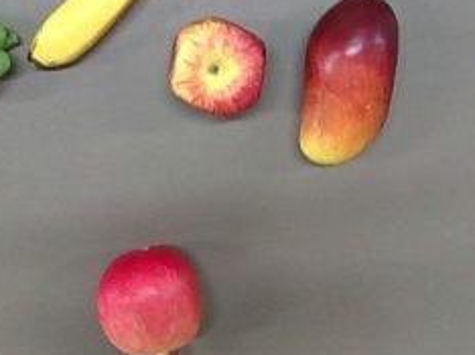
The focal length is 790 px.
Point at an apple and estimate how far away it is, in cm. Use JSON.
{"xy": [220, 69], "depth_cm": 52.1}
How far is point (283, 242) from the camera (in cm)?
60.2
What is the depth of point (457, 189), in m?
0.597
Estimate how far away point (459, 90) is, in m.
0.585
